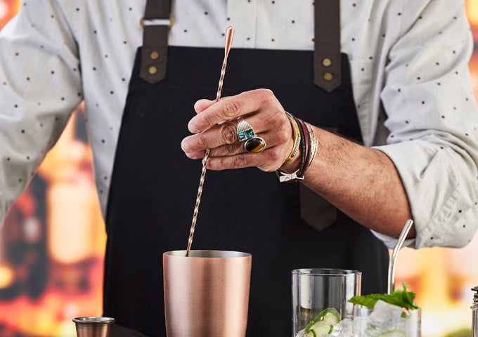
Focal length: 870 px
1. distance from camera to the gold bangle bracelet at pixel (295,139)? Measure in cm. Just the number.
99.7
